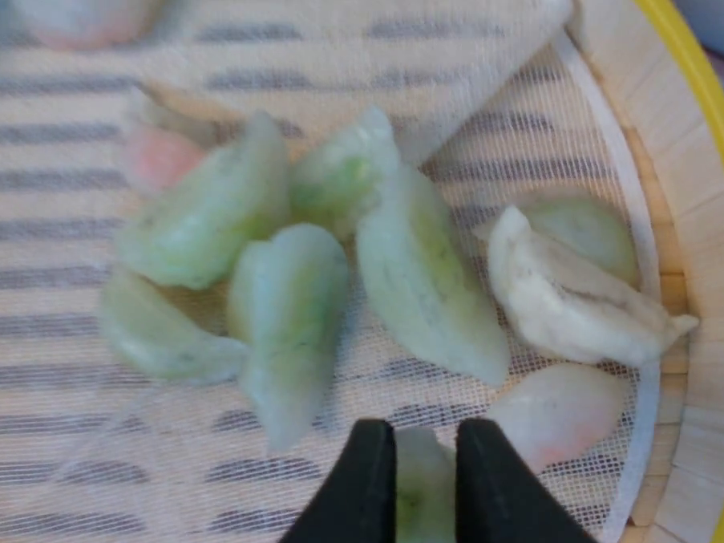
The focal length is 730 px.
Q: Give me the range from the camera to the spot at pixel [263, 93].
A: The camera is 20.8 cm from the spot at pixel [263, 93].
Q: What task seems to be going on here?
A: Picking up dumpling-like pieces
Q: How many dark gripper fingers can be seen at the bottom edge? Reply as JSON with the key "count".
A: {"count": 2}
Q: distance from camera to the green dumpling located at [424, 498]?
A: Close to 11.4 cm.
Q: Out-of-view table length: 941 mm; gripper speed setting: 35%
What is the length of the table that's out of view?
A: The table is 941 mm long.
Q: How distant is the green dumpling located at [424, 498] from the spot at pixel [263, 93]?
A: 13.3 cm or so.
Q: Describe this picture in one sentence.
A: A dark two-fingered gripper is held over pale green, white and pinkish dumpling-like pieces lying on a striped cloth mesh inside a round, wooden-looking basket.
